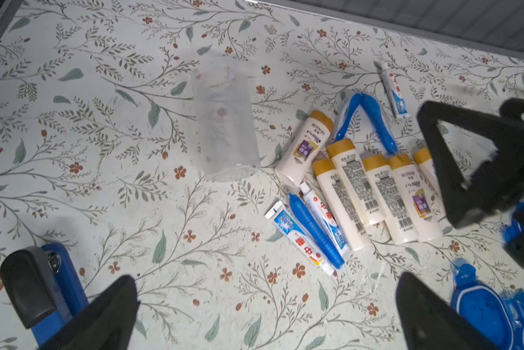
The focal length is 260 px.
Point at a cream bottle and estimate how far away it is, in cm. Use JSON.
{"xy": [312, 137], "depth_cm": 38.9}
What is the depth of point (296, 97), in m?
0.44
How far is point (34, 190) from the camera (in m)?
0.32
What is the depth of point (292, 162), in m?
0.37
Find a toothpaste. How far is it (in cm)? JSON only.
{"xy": [278, 214], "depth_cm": 35.7}
